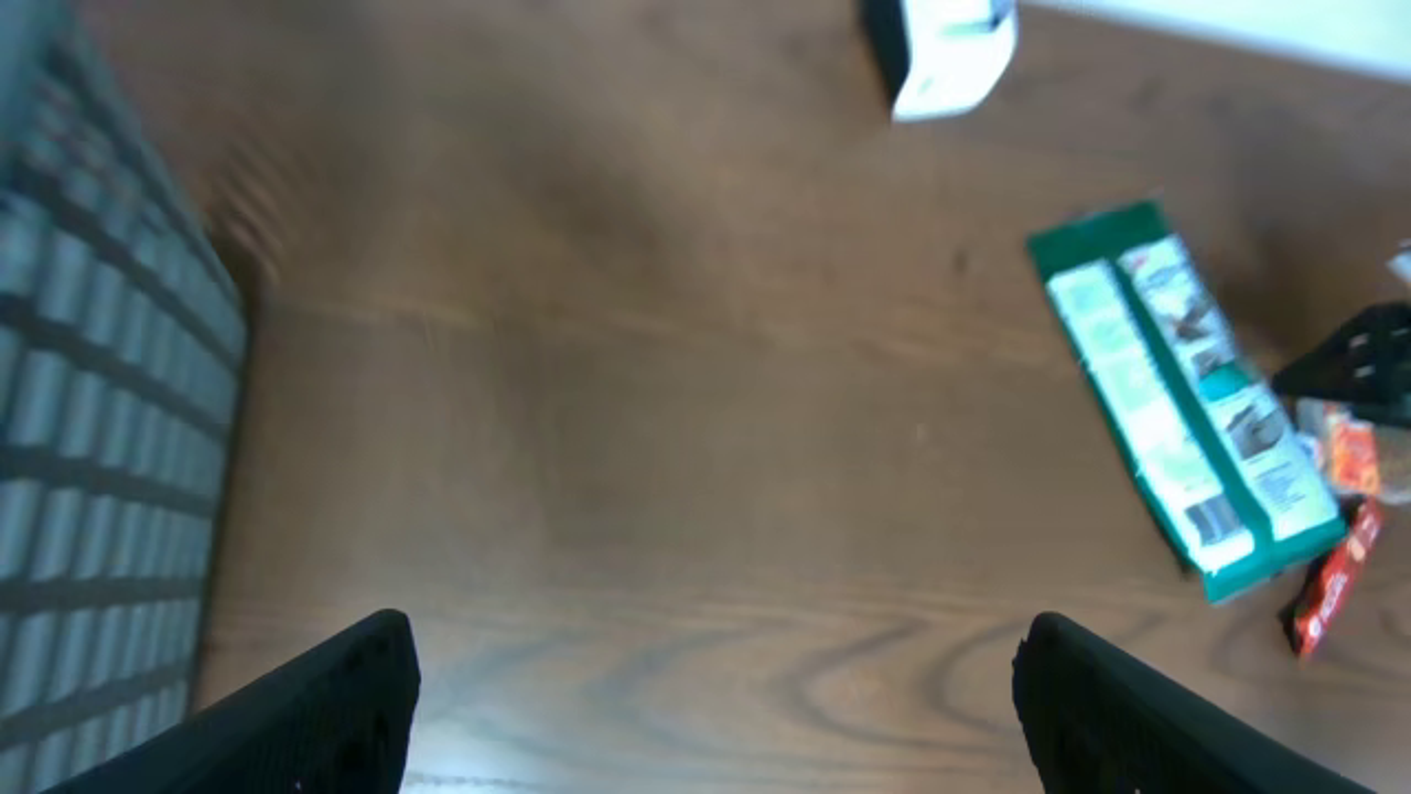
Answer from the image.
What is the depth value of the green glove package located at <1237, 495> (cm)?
51.8

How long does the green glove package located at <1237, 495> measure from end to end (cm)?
29.6

